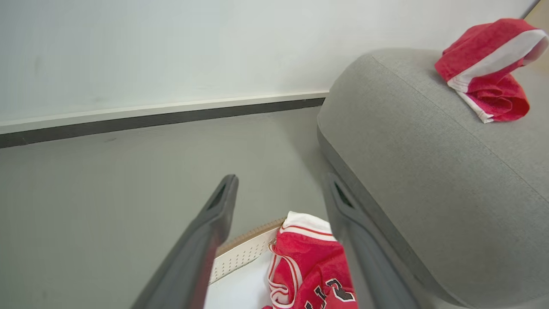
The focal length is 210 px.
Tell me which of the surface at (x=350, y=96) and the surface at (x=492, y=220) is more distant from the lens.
surface at (x=350, y=96)
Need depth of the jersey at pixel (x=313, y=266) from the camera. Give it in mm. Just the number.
360
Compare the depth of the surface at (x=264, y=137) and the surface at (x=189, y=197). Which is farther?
surface at (x=264, y=137)
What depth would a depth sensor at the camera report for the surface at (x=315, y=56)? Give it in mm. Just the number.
682
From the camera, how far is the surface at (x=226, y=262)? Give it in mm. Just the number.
333
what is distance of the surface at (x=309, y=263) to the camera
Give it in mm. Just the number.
365
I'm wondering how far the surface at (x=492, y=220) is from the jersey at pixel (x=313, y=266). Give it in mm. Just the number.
287
